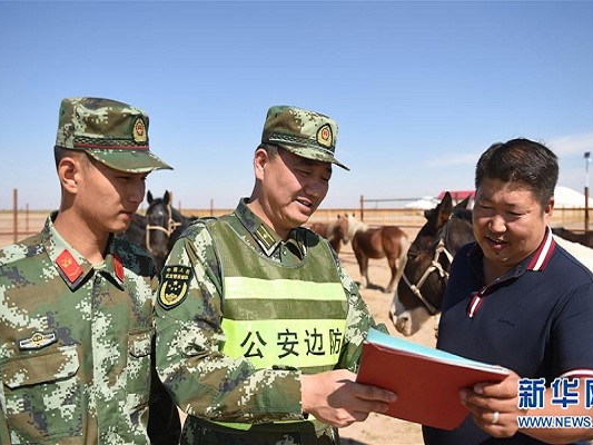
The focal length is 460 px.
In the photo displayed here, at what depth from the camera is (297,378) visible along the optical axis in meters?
1.41

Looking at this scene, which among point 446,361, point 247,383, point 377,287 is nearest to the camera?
point 446,361

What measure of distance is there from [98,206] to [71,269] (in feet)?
0.81

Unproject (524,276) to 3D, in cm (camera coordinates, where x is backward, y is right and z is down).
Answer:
(-173, 86, 20)

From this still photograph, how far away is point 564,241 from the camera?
116 inches

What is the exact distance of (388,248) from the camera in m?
12.7

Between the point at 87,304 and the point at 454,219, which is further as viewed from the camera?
the point at 454,219

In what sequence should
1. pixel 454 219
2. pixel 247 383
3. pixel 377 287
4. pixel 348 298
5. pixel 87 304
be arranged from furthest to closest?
pixel 377 287 → pixel 454 219 → pixel 348 298 → pixel 87 304 → pixel 247 383

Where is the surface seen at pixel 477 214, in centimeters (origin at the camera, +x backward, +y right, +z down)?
(-180, 71, -3)

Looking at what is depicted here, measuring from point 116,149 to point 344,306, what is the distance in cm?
109

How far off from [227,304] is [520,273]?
1.10 meters

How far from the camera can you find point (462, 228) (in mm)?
3854

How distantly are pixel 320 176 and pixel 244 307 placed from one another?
0.62 m

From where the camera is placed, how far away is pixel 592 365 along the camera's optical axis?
1411 millimetres

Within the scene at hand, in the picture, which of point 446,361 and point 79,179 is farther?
point 79,179

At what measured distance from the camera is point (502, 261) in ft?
5.94

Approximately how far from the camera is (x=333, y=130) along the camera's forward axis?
1.89 metres

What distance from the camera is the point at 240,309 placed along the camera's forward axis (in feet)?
5.35

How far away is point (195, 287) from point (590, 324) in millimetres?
1301

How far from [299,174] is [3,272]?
1095 millimetres

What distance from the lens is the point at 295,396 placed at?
139 centimetres

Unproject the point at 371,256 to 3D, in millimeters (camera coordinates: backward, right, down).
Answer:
(-13209, 2142, 977)

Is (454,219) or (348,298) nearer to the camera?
(348,298)
